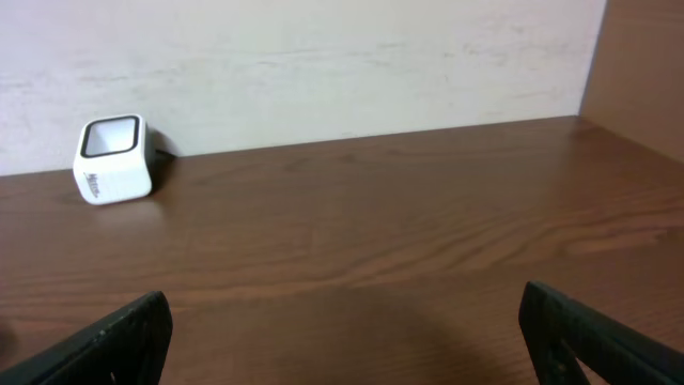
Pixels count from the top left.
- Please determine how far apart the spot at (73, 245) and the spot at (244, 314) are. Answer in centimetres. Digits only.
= 25.0
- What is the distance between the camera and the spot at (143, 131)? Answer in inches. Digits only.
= 19.1
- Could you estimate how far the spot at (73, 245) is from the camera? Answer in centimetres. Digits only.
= 39.5
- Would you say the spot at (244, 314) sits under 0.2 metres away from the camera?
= nope
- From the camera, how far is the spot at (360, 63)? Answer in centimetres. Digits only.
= 54.4
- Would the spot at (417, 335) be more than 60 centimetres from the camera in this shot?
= nope
